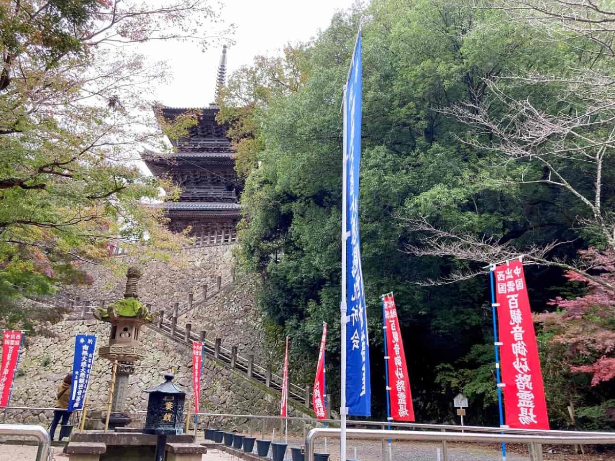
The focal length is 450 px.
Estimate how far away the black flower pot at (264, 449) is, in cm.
881.2
